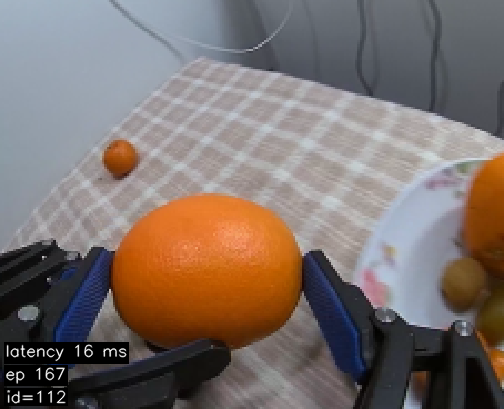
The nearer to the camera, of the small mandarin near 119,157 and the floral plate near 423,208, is the floral plate.
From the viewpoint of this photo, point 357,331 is 2.9in away.
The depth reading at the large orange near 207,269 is 3.6in.
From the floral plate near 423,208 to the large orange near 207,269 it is 5.4in.
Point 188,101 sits 13.9in from the camera.
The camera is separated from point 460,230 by 6.3in.
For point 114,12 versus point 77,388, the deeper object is point 114,12.
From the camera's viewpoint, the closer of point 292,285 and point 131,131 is point 292,285.
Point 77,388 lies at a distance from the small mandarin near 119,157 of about 10.4in.
